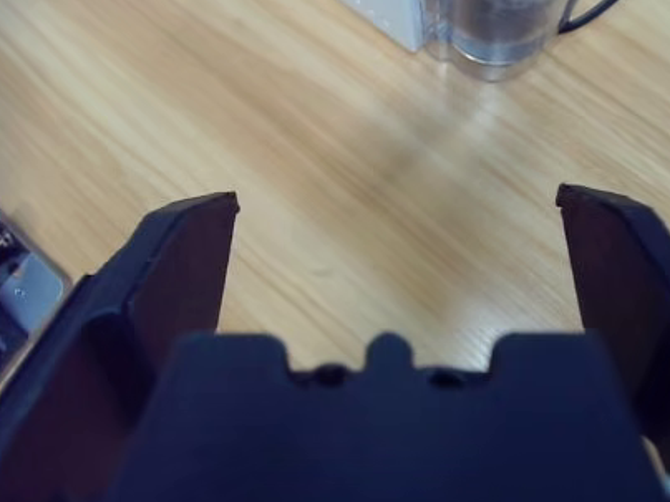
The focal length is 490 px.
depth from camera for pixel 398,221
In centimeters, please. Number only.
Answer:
31.8
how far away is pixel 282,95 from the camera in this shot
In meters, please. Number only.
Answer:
0.339
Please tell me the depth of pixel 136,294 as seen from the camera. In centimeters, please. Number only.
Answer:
8.4
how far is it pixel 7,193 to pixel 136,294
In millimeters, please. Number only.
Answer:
363
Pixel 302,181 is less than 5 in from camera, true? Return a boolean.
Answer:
false
